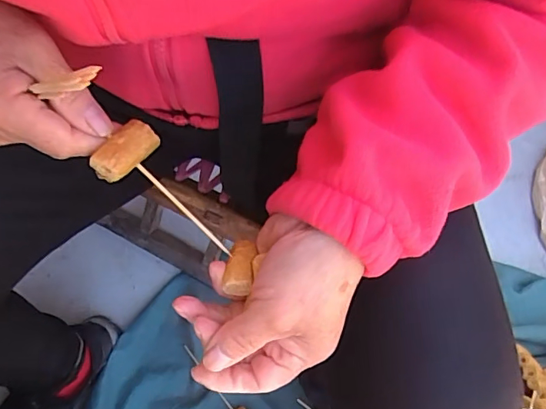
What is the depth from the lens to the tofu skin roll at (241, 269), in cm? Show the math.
Edge pixels: (246, 240), (232, 297)
True size across the line of sight ≈ 3.7 cm
Apparent size = √((246 - 232)² + (297 - 240)²) = 59 px
Focal length ≈ 480 px
Depth = focal length × true size / apparent size = 480 × 3.7 / 59 = 30.1 cm
